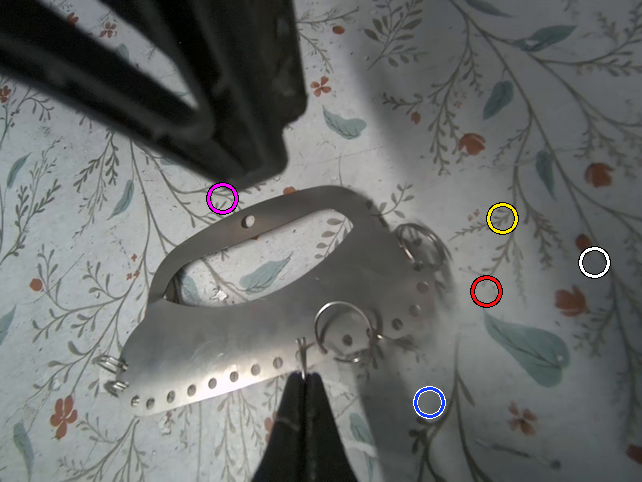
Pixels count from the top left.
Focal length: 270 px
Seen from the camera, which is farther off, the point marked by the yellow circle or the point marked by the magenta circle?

My answer is the point marked by the magenta circle.

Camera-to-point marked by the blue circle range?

About 0.120 m from the camera.

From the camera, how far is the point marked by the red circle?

Its depth is about 0.125 m.

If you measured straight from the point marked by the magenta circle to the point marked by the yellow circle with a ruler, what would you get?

The distance is about 0.145 m.

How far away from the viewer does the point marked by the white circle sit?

Somewhere near 0.122 m.

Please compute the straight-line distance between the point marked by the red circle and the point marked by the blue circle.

Somewhere around 0.052 m.

